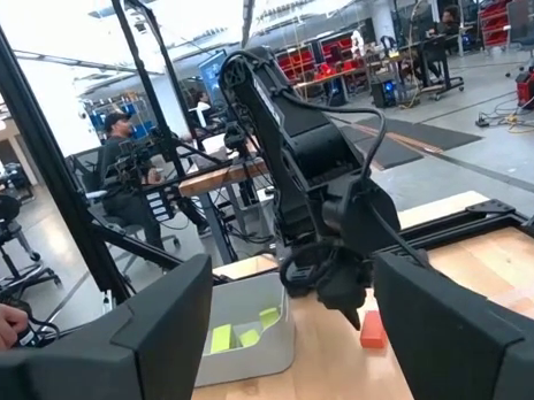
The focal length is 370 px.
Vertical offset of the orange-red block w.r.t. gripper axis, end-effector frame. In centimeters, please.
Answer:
down by 28.8
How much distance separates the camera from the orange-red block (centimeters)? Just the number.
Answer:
49.2
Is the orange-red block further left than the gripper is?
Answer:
no
